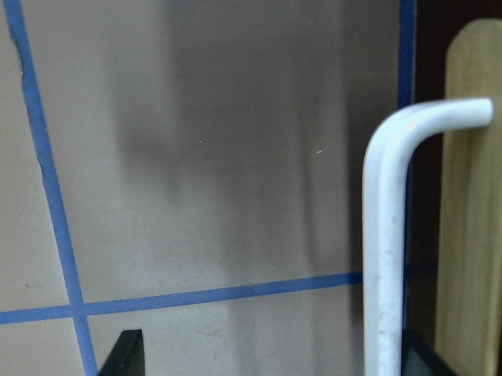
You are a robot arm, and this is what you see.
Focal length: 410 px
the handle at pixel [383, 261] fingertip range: 49 millimeters
